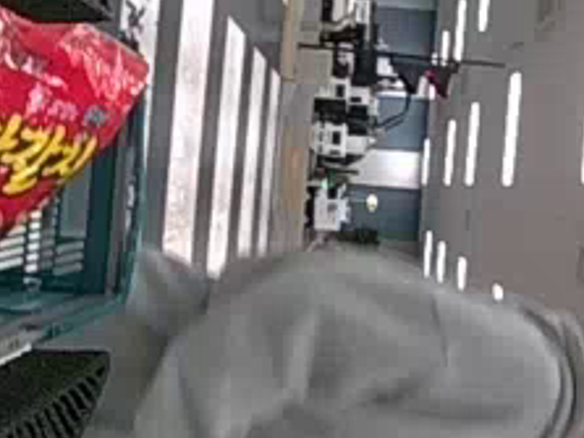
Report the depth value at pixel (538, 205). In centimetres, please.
Approximately 507.8 cm.
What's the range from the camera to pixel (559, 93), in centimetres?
Approximately 475.5 cm.
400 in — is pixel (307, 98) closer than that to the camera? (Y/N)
Y.
